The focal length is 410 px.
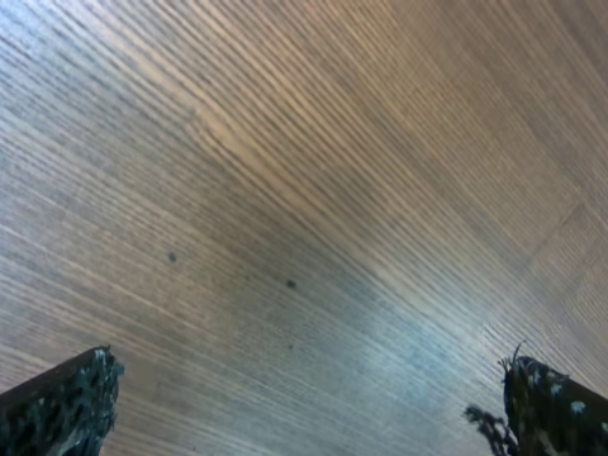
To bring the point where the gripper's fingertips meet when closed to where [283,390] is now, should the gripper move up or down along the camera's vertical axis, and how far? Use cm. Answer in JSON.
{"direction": "down", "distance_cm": 3.6}

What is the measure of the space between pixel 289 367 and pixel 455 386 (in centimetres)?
9.2

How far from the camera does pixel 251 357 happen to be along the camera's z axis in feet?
0.549

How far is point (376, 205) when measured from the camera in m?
0.168

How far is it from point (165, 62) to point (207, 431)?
142 millimetres

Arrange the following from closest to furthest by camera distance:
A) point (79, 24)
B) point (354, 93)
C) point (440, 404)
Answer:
point (79, 24), point (354, 93), point (440, 404)

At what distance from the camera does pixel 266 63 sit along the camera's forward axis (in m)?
0.143

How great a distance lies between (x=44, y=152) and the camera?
0.130 metres

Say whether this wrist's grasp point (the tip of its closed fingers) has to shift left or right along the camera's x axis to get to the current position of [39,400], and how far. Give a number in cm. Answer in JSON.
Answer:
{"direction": "left", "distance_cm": 4.8}

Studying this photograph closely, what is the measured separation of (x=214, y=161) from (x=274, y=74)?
0.122 ft

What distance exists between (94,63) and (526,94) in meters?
0.170

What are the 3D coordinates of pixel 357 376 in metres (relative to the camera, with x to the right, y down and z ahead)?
(0.025, 0.068, 0.186)

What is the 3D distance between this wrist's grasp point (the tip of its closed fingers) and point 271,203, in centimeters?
7.5

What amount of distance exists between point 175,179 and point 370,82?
3.16 inches

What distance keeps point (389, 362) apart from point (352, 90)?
0.398ft

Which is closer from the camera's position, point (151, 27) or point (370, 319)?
point (151, 27)

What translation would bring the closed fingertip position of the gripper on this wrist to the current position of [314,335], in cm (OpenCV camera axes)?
(0.2, 1.1, 7.9)

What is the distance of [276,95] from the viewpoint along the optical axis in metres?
0.146

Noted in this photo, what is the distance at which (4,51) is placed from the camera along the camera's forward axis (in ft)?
0.396

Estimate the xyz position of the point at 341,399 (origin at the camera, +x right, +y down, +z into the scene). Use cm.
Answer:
(1.7, 7.8, 18.6)

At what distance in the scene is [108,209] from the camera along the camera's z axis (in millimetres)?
139

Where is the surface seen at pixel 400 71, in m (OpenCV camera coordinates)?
(0.038, -0.061, 0.158)

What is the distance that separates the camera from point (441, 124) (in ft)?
0.552

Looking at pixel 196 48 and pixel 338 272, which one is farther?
pixel 338 272

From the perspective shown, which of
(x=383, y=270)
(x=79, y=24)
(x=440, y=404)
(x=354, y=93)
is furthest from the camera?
(x=440, y=404)

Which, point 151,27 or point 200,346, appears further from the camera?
point 200,346

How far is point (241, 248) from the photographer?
0.155 m
